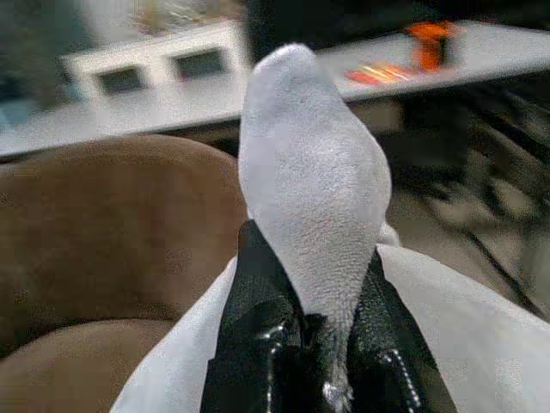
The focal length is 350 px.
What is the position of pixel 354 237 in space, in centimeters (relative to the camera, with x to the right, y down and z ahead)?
(1.4, 0.6, 6.2)

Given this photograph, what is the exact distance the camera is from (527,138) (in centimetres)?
87.5

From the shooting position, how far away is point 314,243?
0.206ft

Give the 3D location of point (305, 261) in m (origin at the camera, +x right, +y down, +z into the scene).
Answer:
(0.006, 0.011, 0.063)

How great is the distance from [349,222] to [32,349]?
943mm

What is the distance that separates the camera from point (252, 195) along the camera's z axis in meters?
0.07

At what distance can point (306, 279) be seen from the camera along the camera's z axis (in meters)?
0.06

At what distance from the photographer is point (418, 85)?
718 mm

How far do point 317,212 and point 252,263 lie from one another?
0.053ft

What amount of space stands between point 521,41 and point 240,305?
3.497 feet

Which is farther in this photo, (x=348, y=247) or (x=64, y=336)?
(x=64, y=336)

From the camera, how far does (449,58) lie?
0.76 m

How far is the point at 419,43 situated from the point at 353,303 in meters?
0.85

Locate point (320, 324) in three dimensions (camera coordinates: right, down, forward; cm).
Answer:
(0.8, 2.1, 5.9)

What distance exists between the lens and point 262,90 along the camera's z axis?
8.4 cm

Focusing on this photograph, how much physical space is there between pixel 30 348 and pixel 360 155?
0.95 metres

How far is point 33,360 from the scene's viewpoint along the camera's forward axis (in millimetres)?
727

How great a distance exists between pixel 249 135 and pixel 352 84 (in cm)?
77.1

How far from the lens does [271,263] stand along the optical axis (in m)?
0.07

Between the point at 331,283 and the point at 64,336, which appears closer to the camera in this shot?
the point at 331,283

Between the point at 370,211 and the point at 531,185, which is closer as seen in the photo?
the point at 370,211
